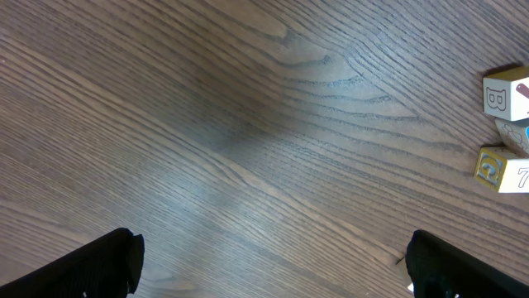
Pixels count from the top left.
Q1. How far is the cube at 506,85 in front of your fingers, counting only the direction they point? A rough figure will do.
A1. 12 cm

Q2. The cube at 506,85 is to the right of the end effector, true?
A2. yes

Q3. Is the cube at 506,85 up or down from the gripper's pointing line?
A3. up

